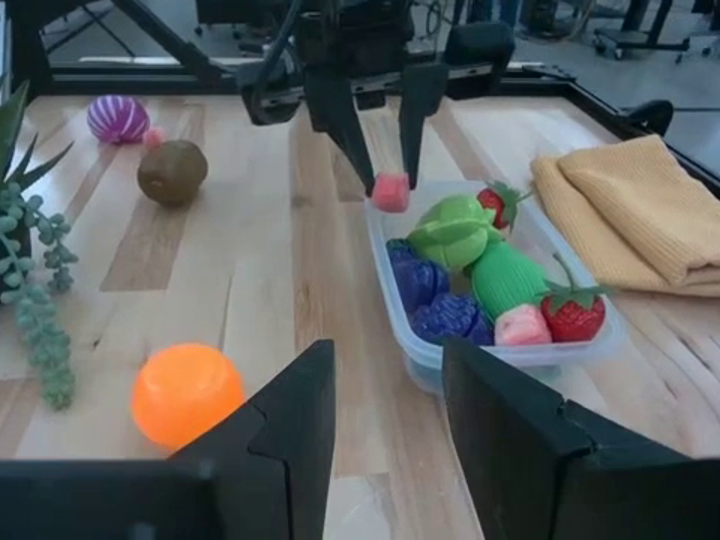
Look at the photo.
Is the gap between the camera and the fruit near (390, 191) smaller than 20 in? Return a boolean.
True
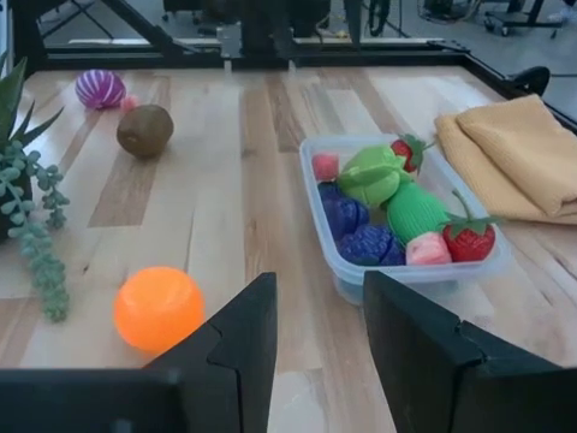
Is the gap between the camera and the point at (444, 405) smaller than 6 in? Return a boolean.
True
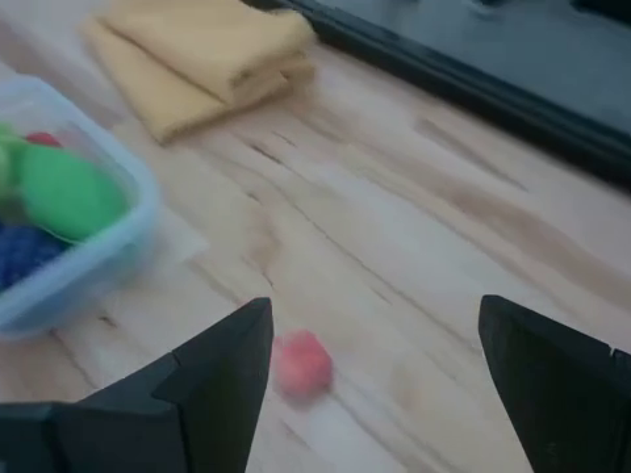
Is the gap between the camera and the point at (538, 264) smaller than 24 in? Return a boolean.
True
